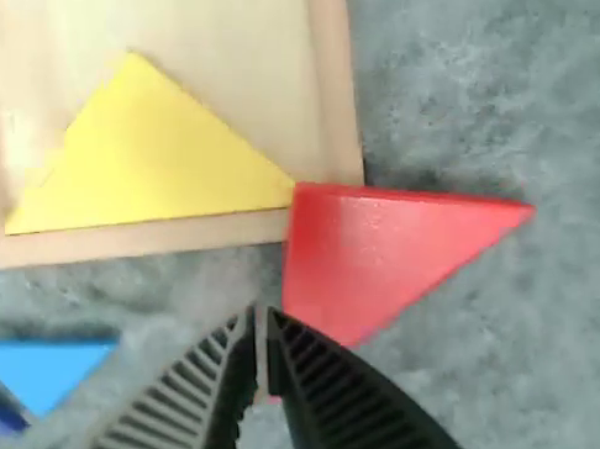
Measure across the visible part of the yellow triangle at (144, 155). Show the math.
Real size ≈ 4.5 cm
Endpoints: (134, 54), (151, 219)
Apparent size = √((151 - 134)² + (219 - 54)²) = 166 px
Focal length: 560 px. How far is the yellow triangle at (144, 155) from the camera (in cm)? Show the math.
Distance = focal length · real size / apparent size = 560 · 4.5 / 166 = 15.2 cm
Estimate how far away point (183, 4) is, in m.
0.15
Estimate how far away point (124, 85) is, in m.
0.15
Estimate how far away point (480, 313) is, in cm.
16.2
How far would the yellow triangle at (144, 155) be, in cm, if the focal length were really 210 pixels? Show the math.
Distance = focal length · real size / apparent size = 210 · 4.5 / 166 = 5.7 cm
